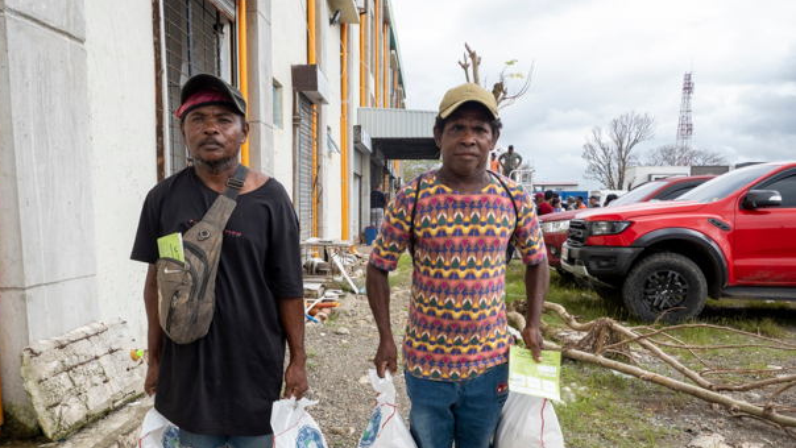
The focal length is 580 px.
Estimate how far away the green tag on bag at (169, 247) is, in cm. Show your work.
Edges: (179, 232), (179, 261)
Real size ≈ 9.4 cm
Apparent size = 261 - 232 = 29 px
Distance = focal length · real size / apparent size = 580 · 9.4 / 29 = 188.0 cm
